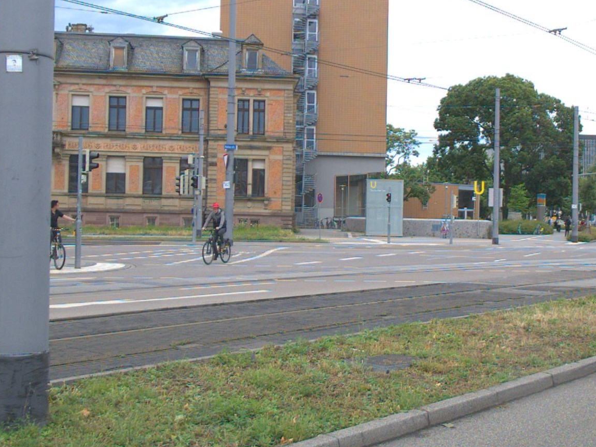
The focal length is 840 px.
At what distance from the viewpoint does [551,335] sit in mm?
9496

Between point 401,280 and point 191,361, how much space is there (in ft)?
40.9

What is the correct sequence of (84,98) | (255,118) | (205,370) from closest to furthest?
(205,370) < (84,98) < (255,118)

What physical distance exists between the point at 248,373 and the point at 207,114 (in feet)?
180

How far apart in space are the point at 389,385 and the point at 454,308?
7.10 m

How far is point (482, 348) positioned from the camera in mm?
8781

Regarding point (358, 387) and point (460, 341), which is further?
point (460, 341)

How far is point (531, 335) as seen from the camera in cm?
970

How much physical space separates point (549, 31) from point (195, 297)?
1016 centimetres

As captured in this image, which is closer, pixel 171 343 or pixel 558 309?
pixel 171 343

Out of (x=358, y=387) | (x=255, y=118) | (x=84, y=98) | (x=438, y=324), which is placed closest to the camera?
(x=358, y=387)

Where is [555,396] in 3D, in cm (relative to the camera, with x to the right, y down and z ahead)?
(213, 136, 693)

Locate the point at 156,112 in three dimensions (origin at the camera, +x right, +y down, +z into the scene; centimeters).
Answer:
(-1124, -841, 6669)

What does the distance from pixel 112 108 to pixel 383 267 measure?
3989cm

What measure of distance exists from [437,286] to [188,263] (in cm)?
1165

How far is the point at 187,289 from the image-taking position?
54.7 feet

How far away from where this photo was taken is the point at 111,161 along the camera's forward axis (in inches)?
2385

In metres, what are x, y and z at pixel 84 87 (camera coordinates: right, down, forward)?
(-15.30, -9.30, 60.13)

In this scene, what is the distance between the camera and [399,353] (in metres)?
8.28

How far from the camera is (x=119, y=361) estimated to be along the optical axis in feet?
26.9

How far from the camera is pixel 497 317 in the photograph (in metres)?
11.5

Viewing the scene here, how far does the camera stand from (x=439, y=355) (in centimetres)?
822
